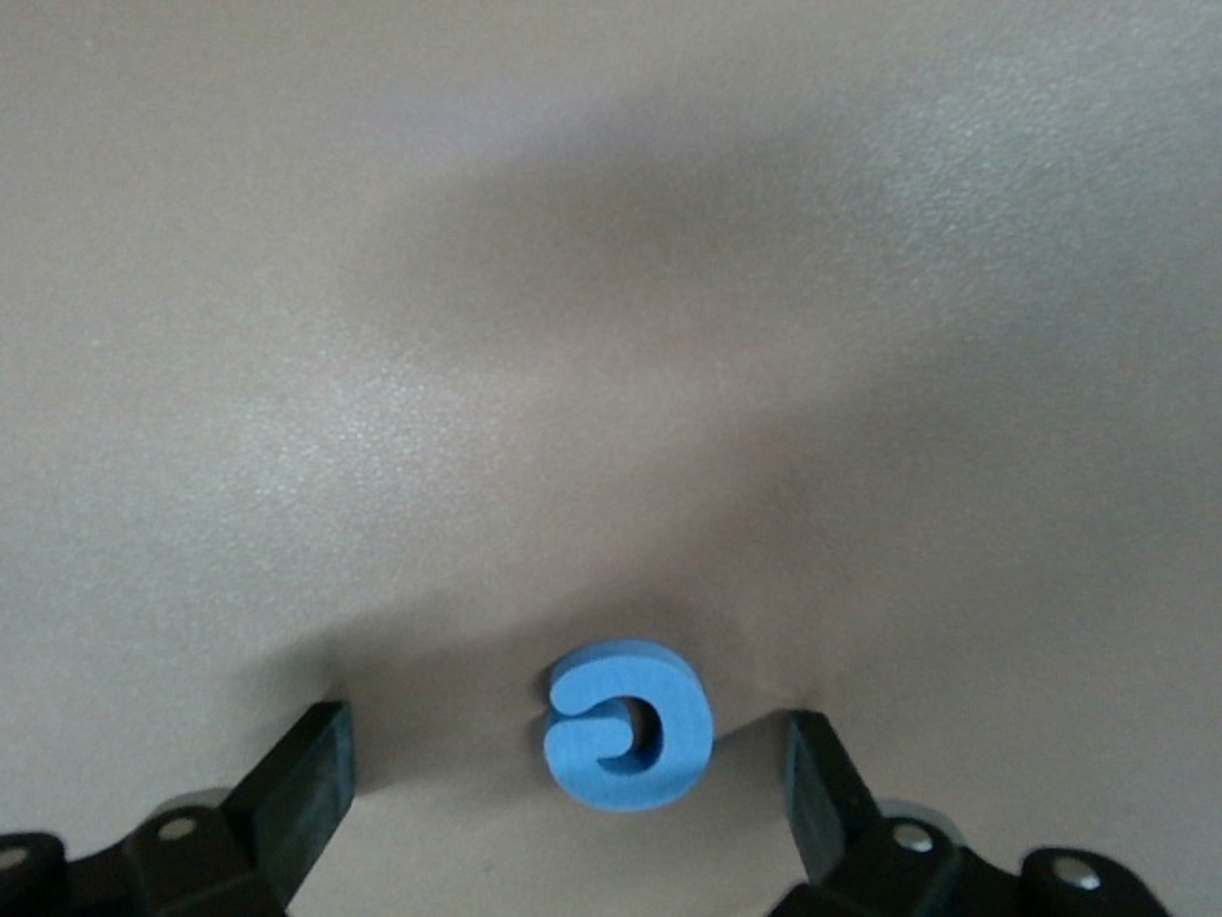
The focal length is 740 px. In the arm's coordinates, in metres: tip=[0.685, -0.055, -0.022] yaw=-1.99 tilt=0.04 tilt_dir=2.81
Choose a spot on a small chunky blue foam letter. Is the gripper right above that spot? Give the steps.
Small chunky blue foam letter: at (613, 768)
Where the gripper would land: (570, 746)
Gap right in the image ≈ 0.010 m
Gap up in the image ≈ 0.008 m, after correcting for the viewing angle (in raw pixels, the point is below the landing spot)
Image right, in the arm's axes = (cos(yaw), sin(yaw)) = (cos(-1.99), sin(-1.99)) = (-0.407, -0.913)
Image up, in the arm's axes = (-sin(yaw), cos(yaw)) = (0.913, -0.407)
Move = gap right × image right + gap up × image up = 0.010 × (-0.407, -0.913) + 0.008 × (0.913, -0.407) = (0.003, -0.012) m
New position = tip + move = (0.685, -0.055) + (0.003, -0.012) = (0.688, -0.067) m
Length of the move = √(0.003² + (-0.012)²) = 0.012 m
Lined up (within 0.02 m)? 0.012 < 0.02, so yes
